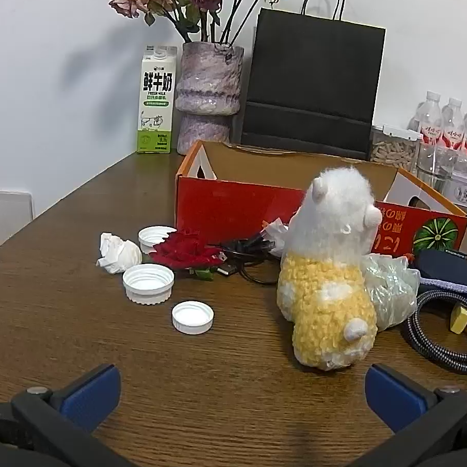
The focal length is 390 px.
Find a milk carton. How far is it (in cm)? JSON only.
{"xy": [157, 105], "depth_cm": 73.4}
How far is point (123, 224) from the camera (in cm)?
43.5
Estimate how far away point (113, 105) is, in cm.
83.1
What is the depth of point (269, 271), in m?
0.367
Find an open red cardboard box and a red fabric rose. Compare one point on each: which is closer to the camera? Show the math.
Open red cardboard box: pixel (242, 195), depth ≈ 36.8 cm
Red fabric rose: pixel (188, 252), depth ≈ 33.0 cm
Comparison: 33.0 < 36.8
Answer: red fabric rose
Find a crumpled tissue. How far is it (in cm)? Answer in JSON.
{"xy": [118, 254], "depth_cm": 32.9}
